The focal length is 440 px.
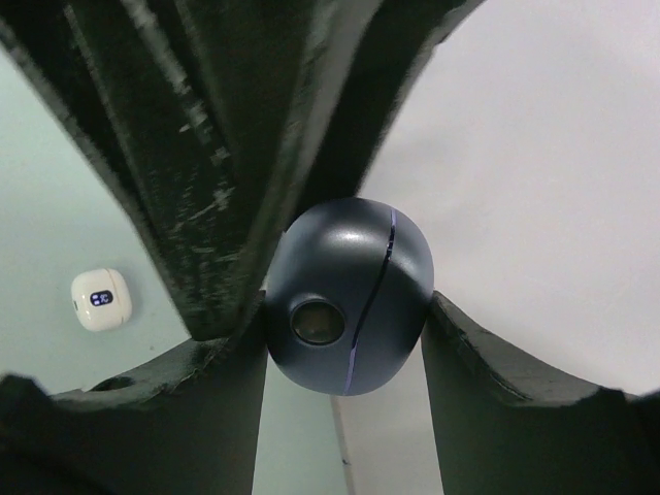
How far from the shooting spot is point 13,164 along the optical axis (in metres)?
0.39

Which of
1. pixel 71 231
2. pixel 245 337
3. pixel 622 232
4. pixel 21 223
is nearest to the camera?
pixel 245 337

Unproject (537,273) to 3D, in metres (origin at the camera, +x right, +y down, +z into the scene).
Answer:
(0.231, 0.029, 0.480)

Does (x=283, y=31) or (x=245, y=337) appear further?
(x=245, y=337)

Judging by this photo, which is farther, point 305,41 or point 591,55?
point 591,55

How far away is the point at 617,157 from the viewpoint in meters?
0.44

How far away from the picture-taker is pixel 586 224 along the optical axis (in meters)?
0.45

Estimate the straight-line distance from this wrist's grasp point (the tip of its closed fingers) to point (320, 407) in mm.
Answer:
485

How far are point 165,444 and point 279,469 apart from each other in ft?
1.65

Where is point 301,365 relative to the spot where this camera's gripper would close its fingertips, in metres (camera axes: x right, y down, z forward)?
(-0.014, 0.017, -0.019)

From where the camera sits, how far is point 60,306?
15.08 inches

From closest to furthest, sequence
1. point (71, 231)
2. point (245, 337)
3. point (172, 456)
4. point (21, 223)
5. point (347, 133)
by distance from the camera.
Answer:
point (172, 456) → point (245, 337) → point (347, 133) → point (21, 223) → point (71, 231)

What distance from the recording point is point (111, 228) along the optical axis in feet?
1.44

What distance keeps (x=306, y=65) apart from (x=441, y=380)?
84 millimetres

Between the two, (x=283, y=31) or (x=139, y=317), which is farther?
(x=139, y=317)

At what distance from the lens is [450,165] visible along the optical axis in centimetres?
54.9

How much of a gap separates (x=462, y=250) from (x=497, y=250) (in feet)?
0.14

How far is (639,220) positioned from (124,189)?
0.49m

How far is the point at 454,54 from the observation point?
1.814 feet

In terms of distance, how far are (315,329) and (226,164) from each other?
0.06 m

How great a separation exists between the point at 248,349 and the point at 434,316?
5.2cm

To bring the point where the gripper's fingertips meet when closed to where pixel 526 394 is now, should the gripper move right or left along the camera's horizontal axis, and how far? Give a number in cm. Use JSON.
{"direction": "right", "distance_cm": 2.4}

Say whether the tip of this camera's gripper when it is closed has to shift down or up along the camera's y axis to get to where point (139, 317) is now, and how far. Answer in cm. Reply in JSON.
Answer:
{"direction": "down", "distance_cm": 5.0}

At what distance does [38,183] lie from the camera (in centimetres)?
39.8

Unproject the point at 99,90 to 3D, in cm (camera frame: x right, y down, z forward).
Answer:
(-4.0, -2.7, 7.8)

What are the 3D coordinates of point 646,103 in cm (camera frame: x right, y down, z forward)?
(31.8, -14.5, 43.0)

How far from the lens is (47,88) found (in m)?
0.07
